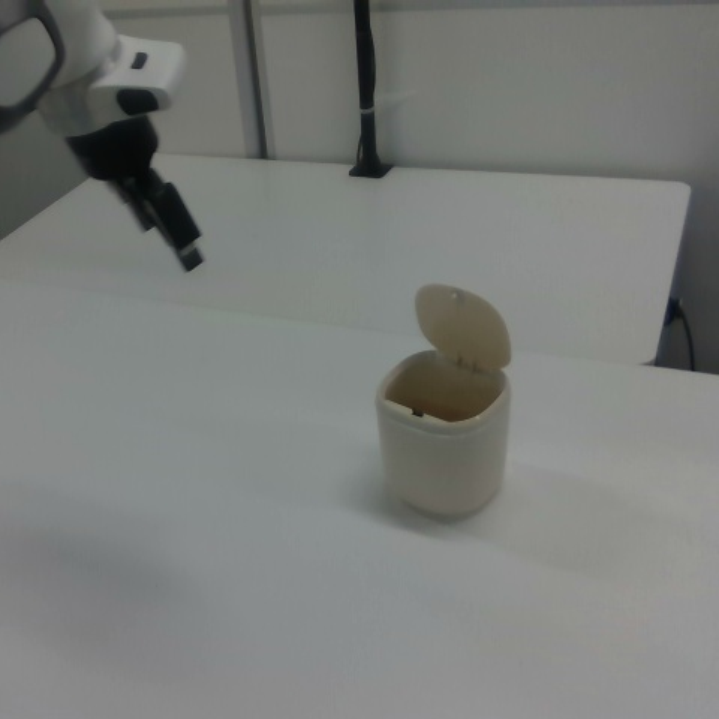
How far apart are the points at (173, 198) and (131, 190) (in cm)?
5.4
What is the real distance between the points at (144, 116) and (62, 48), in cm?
11.6
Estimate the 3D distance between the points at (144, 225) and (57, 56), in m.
0.268
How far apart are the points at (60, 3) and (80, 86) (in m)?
0.065
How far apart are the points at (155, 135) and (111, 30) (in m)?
0.100
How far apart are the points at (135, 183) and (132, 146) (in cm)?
3.6
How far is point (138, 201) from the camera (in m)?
0.821
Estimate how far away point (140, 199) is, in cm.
82.1
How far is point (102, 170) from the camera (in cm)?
78.6
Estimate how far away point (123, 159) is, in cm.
77.9
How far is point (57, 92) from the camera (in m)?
0.719
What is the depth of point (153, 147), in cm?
79.5
